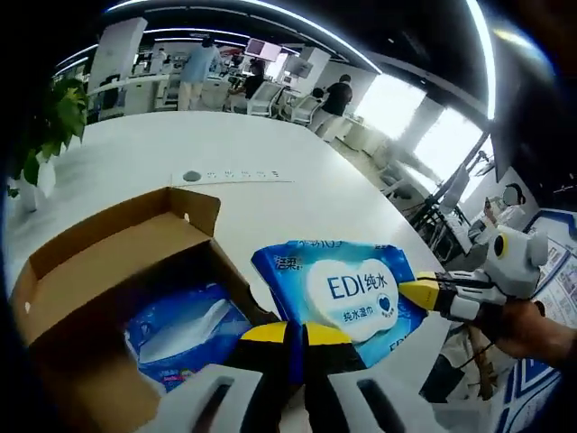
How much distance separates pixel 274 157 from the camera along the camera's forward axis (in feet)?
1.771

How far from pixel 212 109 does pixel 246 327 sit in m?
2.787

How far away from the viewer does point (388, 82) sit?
3.012 meters

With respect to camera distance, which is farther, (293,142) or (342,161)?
(342,161)

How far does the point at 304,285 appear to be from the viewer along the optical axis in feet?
0.396

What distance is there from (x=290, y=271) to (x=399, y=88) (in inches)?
191.17

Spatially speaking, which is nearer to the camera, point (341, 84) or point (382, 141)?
point (341, 84)

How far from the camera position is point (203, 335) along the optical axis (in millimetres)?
136

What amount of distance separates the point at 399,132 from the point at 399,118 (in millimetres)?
335

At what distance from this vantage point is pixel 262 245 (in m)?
0.307

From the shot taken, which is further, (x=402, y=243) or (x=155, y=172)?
(x=402, y=243)

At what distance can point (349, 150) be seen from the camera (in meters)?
3.562

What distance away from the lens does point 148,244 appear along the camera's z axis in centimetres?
15.7

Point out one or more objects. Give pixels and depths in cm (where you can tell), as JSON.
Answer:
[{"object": "blue wipes pack", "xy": [347, 293], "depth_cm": 13.0}, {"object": "open shoe box", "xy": [108, 262]}]

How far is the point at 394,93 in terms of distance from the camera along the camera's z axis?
301.7cm

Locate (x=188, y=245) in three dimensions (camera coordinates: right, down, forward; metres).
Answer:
(-0.102, 0.012, 0.159)

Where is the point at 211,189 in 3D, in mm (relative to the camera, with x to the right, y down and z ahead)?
(-170, -86, 346)

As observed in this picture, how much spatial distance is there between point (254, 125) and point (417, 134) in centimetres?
387.3
